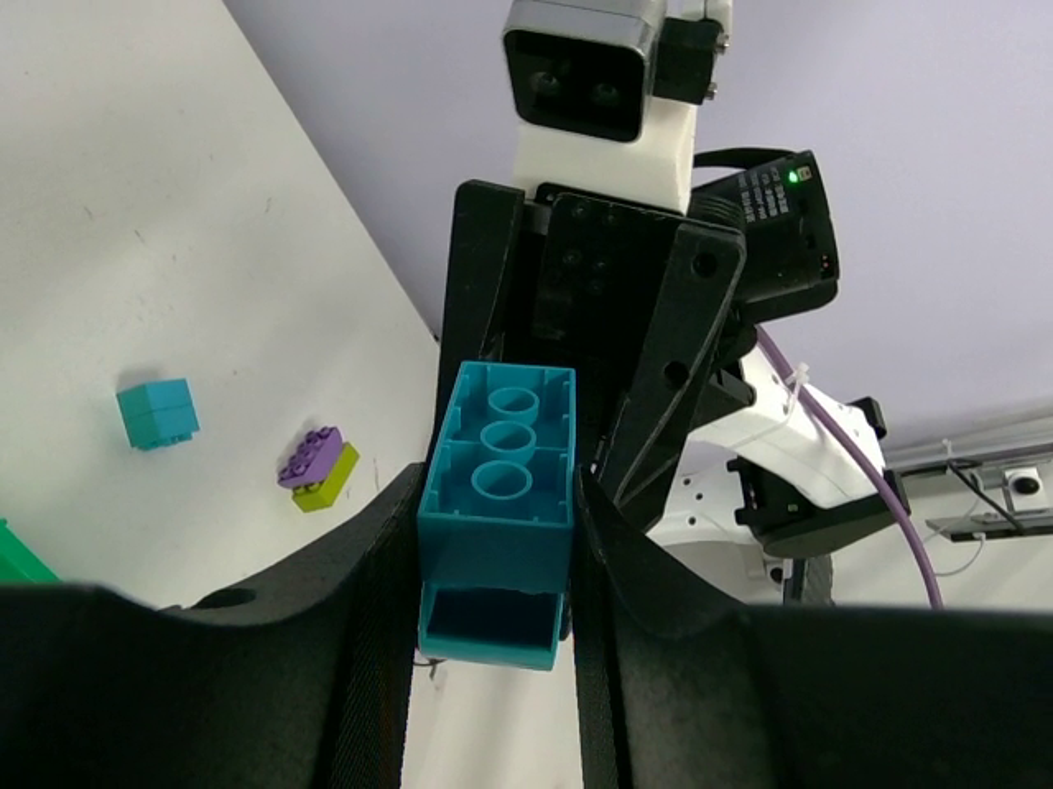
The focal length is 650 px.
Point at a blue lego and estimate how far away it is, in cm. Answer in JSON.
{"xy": [496, 516], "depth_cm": 13.0}
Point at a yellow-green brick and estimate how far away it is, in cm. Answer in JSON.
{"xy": [313, 497], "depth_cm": 54.1}
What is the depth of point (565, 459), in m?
0.141
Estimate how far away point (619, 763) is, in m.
0.073
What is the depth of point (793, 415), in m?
0.401
